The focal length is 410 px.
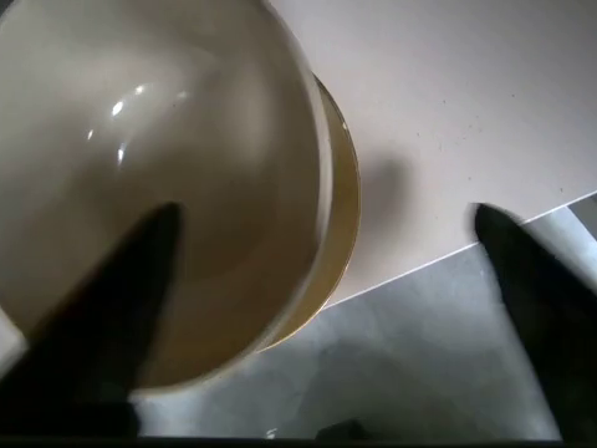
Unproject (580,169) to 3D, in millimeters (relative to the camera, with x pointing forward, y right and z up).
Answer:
(163, 114, 22)

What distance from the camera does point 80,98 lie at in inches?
6.59

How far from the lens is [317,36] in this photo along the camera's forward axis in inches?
7.53

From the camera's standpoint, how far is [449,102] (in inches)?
7.02

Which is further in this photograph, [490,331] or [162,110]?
[490,331]

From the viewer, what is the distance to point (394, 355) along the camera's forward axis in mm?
582

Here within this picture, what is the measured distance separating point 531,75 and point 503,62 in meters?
0.01

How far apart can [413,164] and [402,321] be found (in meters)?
0.44

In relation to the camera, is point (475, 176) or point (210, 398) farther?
point (210, 398)

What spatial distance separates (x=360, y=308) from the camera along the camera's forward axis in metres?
0.59

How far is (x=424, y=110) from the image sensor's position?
7.11 inches

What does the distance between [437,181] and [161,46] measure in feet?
0.42

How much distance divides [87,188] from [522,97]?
0.19 m

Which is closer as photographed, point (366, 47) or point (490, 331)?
point (366, 47)

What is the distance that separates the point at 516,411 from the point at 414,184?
51.0cm

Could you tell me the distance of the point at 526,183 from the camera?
0.553ft

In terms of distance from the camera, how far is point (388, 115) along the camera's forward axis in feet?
0.60

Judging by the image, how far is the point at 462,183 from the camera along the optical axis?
176mm

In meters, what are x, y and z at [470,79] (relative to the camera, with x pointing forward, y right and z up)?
(0.176, 0.075, 0.063)

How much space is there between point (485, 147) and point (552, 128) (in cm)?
2.6

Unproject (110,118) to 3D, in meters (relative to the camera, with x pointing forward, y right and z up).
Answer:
(0.177, -0.083, 0.046)
